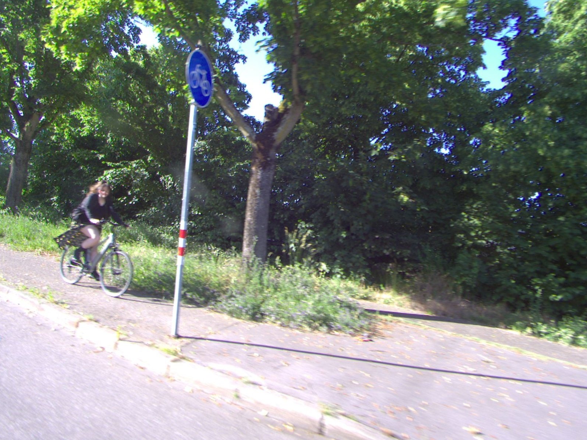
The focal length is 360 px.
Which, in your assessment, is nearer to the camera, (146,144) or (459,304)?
(459,304)

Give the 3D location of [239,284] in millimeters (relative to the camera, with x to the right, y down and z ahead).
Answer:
(-998, 1143, 6564)

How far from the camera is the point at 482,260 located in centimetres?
996

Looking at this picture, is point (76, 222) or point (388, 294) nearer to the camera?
point (76, 222)

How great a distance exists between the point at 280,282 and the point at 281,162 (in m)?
6.67

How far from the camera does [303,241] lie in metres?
10.5

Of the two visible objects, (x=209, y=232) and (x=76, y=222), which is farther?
(x=209, y=232)

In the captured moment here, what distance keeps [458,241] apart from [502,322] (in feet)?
7.78

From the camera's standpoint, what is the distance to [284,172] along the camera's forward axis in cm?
1216

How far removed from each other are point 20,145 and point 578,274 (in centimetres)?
1674

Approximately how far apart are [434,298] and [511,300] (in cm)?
164

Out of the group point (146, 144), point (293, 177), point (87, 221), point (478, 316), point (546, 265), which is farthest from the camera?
point (146, 144)

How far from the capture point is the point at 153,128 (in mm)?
15163

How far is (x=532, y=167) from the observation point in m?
8.47

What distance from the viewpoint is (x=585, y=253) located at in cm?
759

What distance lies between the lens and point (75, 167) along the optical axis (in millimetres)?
19359

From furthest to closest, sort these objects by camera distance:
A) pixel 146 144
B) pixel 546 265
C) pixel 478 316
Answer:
pixel 146 144 → pixel 546 265 → pixel 478 316

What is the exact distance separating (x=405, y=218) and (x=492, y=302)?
2977 millimetres

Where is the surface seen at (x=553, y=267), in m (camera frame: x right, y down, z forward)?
(5.43, 0.96, 7.89)

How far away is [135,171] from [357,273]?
11.3m

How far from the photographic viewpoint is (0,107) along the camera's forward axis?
11.4 meters

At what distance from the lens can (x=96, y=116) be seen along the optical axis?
1631 centimetres

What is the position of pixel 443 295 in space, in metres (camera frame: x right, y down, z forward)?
(3.50, 1.70, 8.67)
